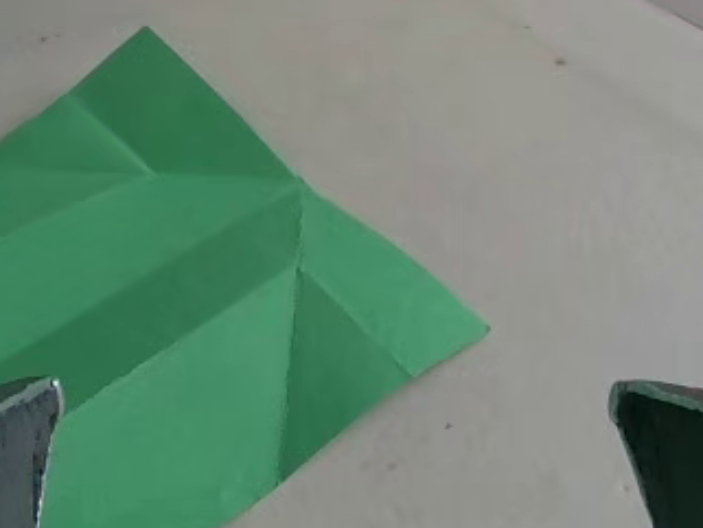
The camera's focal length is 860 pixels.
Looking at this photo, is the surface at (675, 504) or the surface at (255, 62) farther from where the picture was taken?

the surface at (255, 62)

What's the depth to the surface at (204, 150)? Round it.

approximately 10 inches

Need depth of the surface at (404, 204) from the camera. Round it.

approximately 9 inches

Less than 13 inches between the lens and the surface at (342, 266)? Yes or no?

yes

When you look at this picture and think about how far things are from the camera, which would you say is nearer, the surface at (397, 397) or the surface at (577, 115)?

the surface at (397, 397)

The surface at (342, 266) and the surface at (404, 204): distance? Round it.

approximately 1 inch

